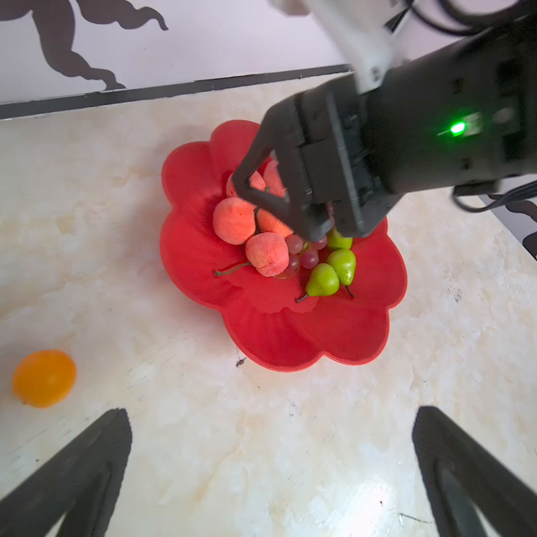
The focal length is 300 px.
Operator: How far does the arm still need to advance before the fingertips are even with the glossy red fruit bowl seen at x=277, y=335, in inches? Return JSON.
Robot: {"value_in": 5.6}
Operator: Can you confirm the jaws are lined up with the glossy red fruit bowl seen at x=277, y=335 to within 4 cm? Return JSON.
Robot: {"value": false}
